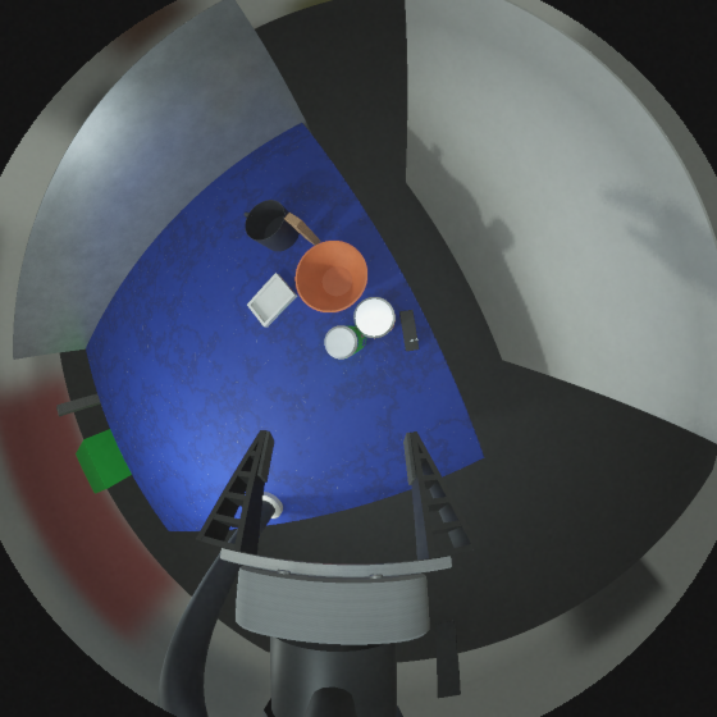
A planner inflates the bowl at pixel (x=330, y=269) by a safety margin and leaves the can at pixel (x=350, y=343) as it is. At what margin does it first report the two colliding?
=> 0.03 m
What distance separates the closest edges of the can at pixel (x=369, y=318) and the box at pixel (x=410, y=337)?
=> 0.01 m
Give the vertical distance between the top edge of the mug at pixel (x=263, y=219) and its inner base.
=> 0.08 m
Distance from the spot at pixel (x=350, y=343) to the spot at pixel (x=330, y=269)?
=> 0.21 m
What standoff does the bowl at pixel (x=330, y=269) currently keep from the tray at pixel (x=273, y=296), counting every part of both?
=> 0.04 m
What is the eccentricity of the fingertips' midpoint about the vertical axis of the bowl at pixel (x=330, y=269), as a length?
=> 0.18 m
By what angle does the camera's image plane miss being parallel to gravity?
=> 79°
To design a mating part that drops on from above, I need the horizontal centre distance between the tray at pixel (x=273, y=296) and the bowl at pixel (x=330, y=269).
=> 0.16 m
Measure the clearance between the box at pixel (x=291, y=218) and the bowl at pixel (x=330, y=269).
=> 0.03 m
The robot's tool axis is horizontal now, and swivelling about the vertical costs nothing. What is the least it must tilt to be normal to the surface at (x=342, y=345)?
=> 90°
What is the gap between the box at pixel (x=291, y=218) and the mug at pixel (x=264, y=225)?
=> 0.02 m
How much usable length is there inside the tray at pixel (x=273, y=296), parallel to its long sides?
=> 0.09 m
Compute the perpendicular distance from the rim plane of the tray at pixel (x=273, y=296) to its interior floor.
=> 0.01 m
